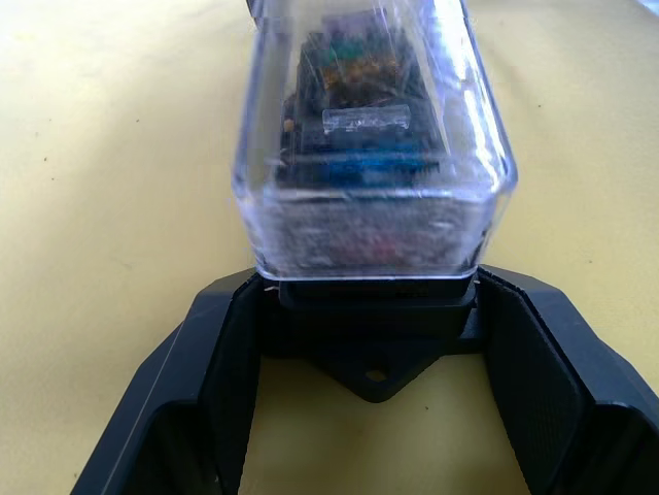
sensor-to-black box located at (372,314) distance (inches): 3
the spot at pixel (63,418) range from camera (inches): 3
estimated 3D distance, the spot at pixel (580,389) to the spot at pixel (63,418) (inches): 4
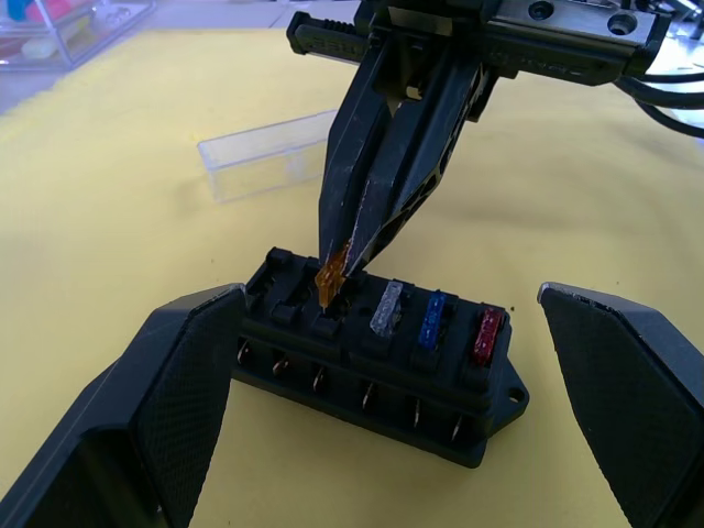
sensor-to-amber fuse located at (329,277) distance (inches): 5
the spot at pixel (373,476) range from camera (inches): 5
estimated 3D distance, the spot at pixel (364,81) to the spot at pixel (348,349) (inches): 3
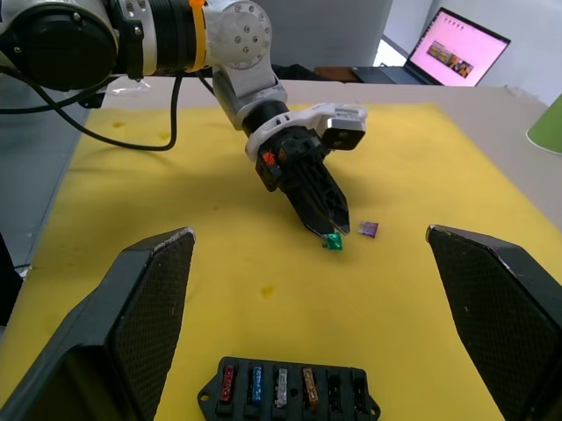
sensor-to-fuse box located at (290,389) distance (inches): 8
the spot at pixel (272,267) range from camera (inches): 11
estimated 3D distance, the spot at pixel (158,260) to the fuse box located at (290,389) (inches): 6
